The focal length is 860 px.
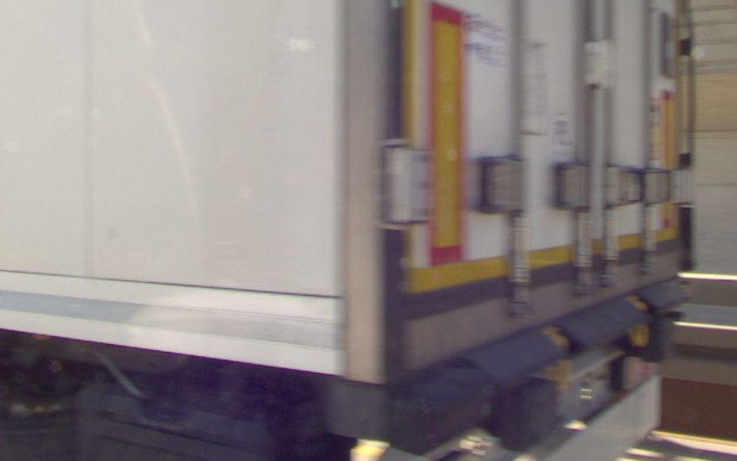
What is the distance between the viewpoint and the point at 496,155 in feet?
5.23

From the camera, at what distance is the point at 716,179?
3131mm

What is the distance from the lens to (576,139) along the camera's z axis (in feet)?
6.15

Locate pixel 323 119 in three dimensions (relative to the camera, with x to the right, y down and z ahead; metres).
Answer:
(-0.09, -0.21, 1.67)

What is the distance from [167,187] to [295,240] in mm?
472

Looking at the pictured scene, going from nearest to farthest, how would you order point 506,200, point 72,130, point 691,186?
point 506,200 → point 72,130 → point 691,186

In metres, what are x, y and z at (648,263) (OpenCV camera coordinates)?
(0.80, 0.09, 2.45)

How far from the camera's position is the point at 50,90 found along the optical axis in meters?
2.25

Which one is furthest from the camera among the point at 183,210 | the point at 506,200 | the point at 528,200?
the point at 183,210

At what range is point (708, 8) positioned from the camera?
2961mm

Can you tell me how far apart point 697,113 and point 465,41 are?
190cm

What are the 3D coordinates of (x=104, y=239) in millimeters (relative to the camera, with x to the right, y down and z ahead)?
(-659, 20, 2147)

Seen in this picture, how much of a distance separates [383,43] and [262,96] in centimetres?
38

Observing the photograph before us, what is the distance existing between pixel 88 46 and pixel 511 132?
1.19m

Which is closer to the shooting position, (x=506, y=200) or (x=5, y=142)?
(x=506, y=200)

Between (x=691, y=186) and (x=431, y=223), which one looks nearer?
(x=431, y=223)

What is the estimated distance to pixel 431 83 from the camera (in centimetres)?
150

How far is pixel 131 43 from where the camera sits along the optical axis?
210 cm

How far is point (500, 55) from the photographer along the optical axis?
5.04 ft

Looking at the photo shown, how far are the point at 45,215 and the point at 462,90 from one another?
4.28ft

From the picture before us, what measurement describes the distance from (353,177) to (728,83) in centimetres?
244

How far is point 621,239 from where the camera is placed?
2168mm

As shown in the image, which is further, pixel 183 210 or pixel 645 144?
pixel 645 144
